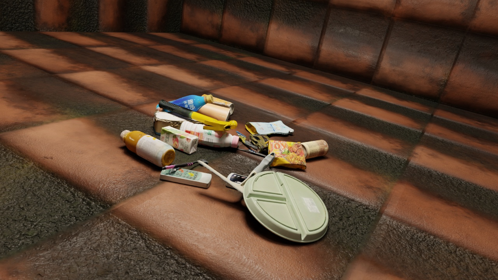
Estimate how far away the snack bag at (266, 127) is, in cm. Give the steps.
Edge pixels: (245, 128), (290, 128)
Physical span across the line of sight: about 18.0 cm
Span in the image = 290 - 245 = 45 px
Focal length: about 360 px
Distance = focal length * physical span / span in the image = 360 * 18.0 / 45 = 144.0 cm
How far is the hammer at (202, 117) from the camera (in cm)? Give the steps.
Edge pixels: (158, 104), (236, 127)
Physical span across the line of sight: about 27.9 cm
Span in the image = sqrt((236 - 158)^2 + (127 - 104)^2) = 81 px
Distance = focal length * physical span / span in the image = 360 * 27.9 / 81 = 124.0 cm
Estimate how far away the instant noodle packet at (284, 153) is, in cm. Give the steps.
Edge pixels: (268, 153), (304, 153)
Physical span across the line of sight: about 11.6 cm
Span in the image = 304 - 268 = 36 px
Distance = focal length * physical span / span in the image = 360 * 11.6 / 36 = 116.0 cm
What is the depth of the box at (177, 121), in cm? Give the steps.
Edge pixels: (156, 134), (200, 122)
Physical span across the line of sight: about 16.3 cm
Span in the image = sqrt((200 - 156)^2 + (134 - 122)^2) = 46 px
Distance = focal length * physical span / span in the image = 360 * 16.3 / 46 = 127.6 cm
